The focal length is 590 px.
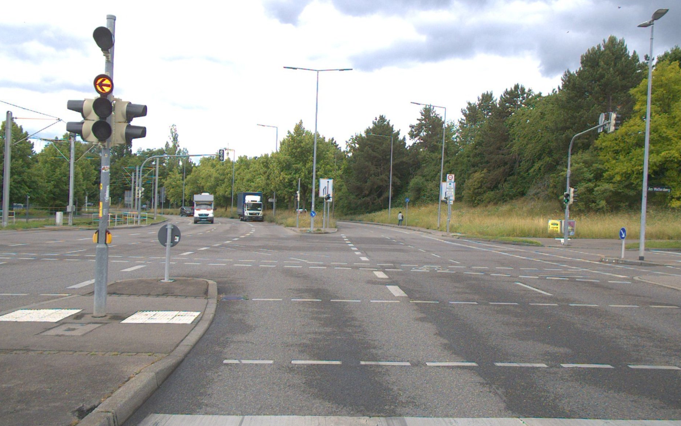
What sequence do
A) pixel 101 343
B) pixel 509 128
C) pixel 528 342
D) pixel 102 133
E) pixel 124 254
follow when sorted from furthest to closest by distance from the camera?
1. pixel 509 128
2. pixel 124 254
3. pixel 102 133
4. pixel 528 342
5. pixel 101 343

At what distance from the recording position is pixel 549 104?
63.1 metres

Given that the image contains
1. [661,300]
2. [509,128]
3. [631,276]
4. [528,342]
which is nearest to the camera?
[528,342]

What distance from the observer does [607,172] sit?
48137 mm

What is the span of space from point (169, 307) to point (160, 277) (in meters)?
4.35

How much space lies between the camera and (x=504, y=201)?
69455 mm

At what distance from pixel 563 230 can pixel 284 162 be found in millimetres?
31112

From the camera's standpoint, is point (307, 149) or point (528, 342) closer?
point (528, 342)

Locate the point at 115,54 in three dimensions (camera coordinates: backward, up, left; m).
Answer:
(-8.02, 2.05, 3.06)

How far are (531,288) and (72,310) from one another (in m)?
8.68

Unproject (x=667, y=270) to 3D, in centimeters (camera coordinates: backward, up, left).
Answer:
(-1715, -160, -954)

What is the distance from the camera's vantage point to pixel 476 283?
13.0 metres

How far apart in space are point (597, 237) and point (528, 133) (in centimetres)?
3103

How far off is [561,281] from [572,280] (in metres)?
0.61

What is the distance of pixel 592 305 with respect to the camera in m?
10.1

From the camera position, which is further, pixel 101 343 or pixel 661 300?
pixel 661 300

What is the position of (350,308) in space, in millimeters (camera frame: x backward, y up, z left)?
(-9338, -1441, -163)

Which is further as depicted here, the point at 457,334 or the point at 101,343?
the point at 457,334

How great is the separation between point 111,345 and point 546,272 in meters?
12.6

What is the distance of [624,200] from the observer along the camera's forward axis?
4934 cm

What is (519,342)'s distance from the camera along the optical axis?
7049 mm

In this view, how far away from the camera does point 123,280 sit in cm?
1223

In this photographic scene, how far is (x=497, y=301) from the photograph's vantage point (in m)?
10.4
